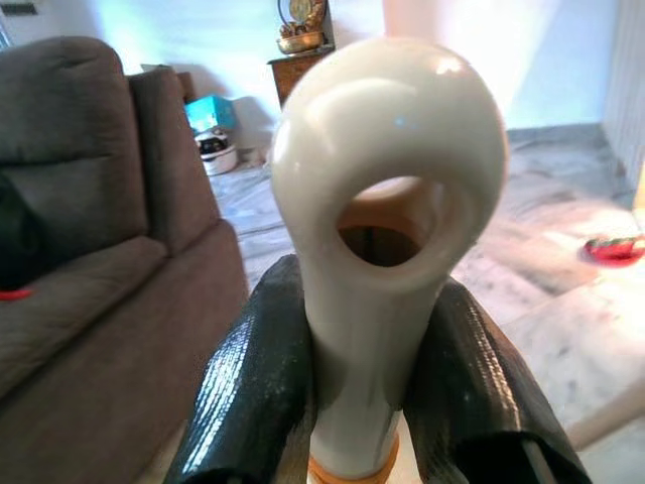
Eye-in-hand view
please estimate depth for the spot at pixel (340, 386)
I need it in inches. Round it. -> 3 inches
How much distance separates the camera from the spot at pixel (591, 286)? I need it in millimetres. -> 1239 millimetres
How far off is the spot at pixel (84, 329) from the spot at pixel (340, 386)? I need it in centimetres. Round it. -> 81 centimetres
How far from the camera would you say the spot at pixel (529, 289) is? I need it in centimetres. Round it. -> 128 centimetres
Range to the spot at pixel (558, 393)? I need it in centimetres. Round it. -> 93 centimetres
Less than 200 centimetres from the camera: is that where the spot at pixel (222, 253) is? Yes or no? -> Yes
